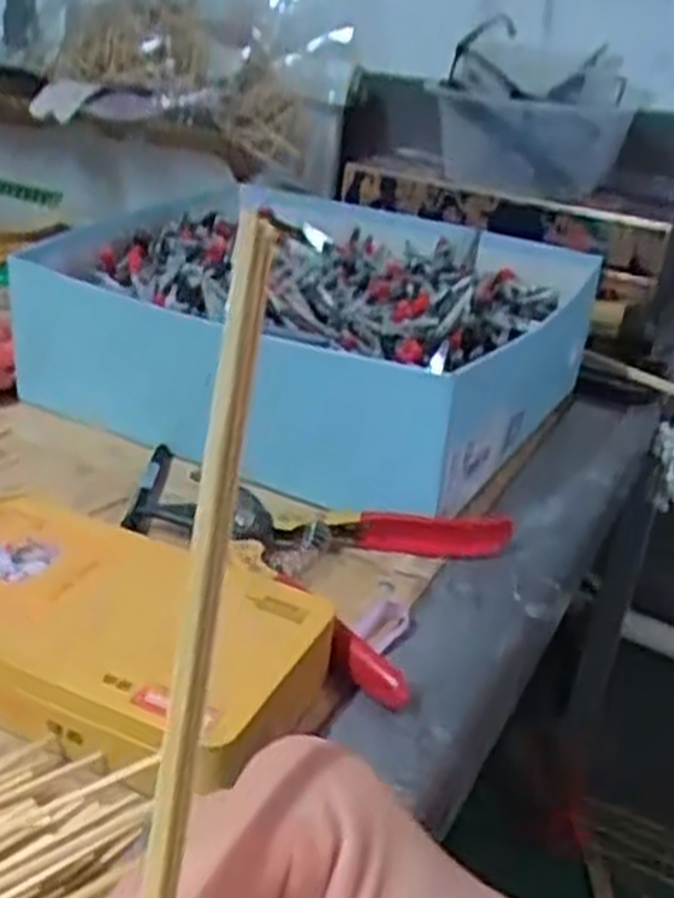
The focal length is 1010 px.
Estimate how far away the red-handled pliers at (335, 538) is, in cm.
51.6
